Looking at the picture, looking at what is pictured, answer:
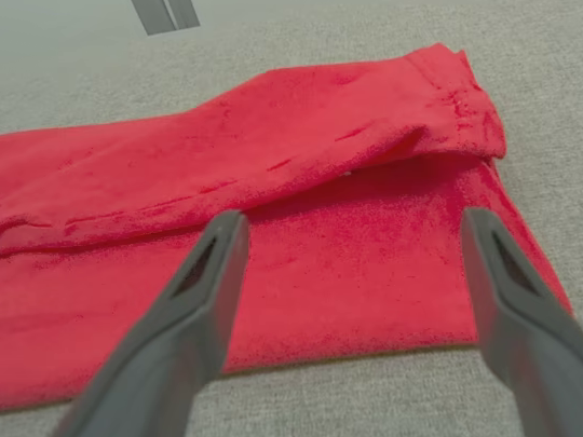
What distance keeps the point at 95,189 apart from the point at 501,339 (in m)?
0.187

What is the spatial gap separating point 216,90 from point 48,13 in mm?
550

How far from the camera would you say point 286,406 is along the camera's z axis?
17.1 cm

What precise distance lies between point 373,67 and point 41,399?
186mm

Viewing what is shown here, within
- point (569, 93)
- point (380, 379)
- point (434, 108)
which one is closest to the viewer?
point (380, 379)

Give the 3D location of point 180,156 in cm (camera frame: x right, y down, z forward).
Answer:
(-4.7, -2.6, 23.2)

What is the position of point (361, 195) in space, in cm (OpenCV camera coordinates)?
(2.8, -0.9, 20.9)

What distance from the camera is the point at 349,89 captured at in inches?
9.25

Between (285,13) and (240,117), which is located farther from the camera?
(285,13)

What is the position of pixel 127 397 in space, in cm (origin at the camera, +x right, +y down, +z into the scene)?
(-2.0, 2.2, 7.0)

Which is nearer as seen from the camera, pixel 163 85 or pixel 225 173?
pixel 225 173

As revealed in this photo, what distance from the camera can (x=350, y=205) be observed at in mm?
208

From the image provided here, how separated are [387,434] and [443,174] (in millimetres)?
95

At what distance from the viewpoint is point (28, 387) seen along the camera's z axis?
19.0 cm

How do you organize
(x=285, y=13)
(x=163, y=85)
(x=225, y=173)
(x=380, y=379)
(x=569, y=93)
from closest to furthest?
(x=380, y=379) → (x=225, y=173) → (x=569, y=93) → (x=163, y=85) → (x=285, y=13)

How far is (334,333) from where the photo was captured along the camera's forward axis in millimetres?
176

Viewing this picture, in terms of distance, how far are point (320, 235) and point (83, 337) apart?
0.092 meters

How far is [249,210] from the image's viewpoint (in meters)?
0.220

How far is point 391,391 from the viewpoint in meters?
0.165

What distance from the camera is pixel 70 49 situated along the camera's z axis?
2.528 ft

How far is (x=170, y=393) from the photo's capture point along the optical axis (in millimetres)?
74

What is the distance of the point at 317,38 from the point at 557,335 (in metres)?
0.297
